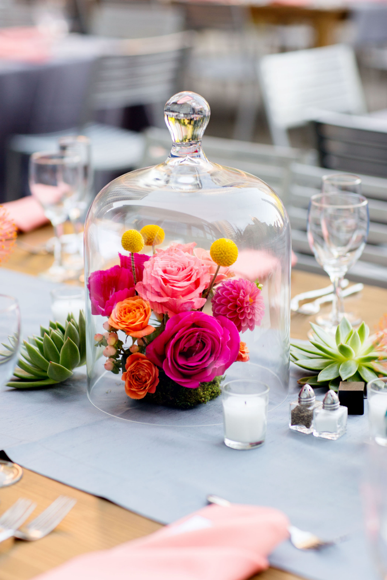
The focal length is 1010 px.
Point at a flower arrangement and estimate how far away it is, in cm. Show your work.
Position in the image: (172, 317)
Edge pixels: (157, 225), (181, 407)
Size in the image = sqrt((181 - 157)**2 + (407 - 225)**2) = 184 px
Real size ~ 17.9 cm
Depth = focal length * real size / size in the image = 1010 * 17.9 / 184 = 98.3 cm
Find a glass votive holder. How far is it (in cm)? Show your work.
Position in the image: (245, 413)
Edge pixels: (243, 449), (246, 379)
Size in the image = sqrt((246 - 243)**2 + (449 - 379)**2) = 70 px
Real size ~ 6.4 cm
Depth = focal length * real size / size in the image = 1010 * 6.4 / 70 = 92.3 cm
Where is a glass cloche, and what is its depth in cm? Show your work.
Position in the image: (184, 284)
Edge pixels: (172, 423), (201, 98)
Size in the image = sqrt((201 - 172)**2 + (423 - 98)**2) = 326 px
Real size ~ 32.8 cm
Depth = focal length * real size / size in the image = 1010 * 32.8 / 326 = 101.6 cm
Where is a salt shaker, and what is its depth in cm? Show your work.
Position in the image: (303, 410)
Edge pixels: (298, 430), (309, 384)
Size in the image = sqrt((309 - 298)**2 + (430 - 384)**2) = 47 px
Real size ~ 4.5 cm
Depth = focal length * real size / size in the image = 1010 * 4.5 / 47 = 96.7 cm
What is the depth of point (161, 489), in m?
0.883
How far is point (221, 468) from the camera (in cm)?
91.2
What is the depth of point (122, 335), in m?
1.004
